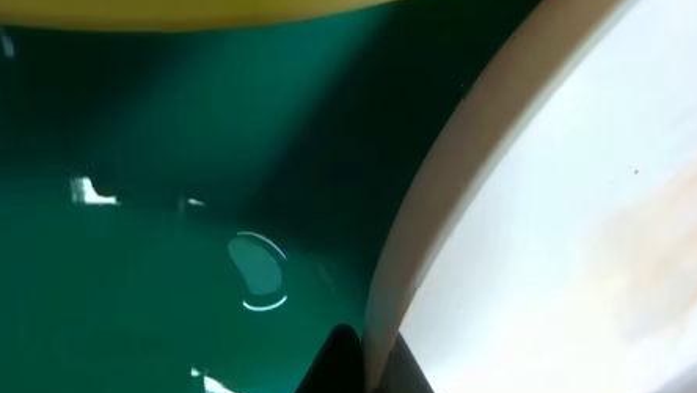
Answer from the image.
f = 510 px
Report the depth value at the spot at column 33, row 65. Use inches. 3.0 in
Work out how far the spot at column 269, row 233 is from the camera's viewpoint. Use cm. 10.3 cm
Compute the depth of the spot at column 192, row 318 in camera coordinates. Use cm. 11.1 cm
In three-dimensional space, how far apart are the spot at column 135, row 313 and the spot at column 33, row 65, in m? 0.053 m
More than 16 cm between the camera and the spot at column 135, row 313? nope
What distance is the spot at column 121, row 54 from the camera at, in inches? 3.0 in
